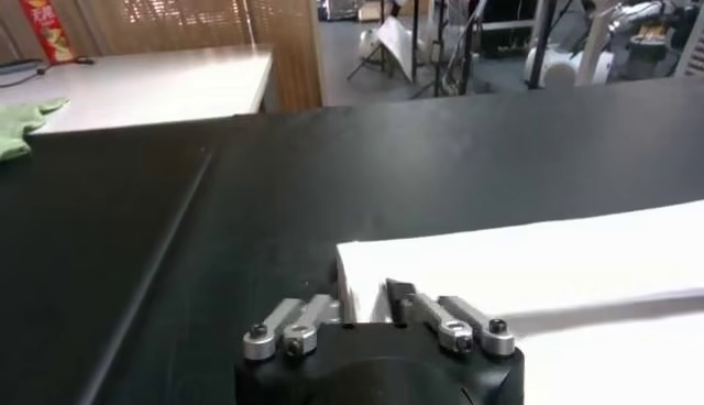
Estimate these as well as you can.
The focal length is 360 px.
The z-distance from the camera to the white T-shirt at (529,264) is 26.4 centimetres.
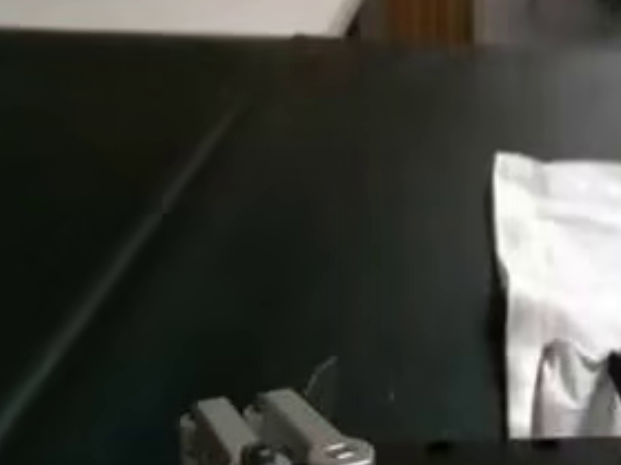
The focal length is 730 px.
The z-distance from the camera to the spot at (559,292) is 30.4 centimetres.
